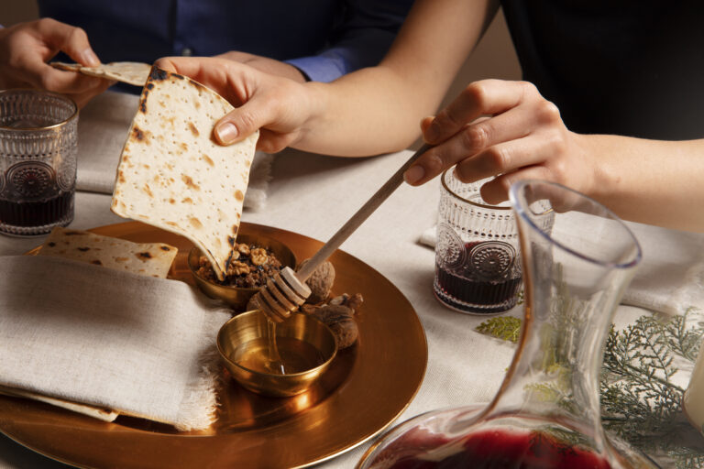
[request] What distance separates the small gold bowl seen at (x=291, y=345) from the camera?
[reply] About 0.693 m.
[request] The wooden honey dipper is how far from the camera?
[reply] About 0.667 m.
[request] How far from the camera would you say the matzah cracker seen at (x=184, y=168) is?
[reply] About 0.718 m.
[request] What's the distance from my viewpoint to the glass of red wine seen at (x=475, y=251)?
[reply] About 0.744 m.
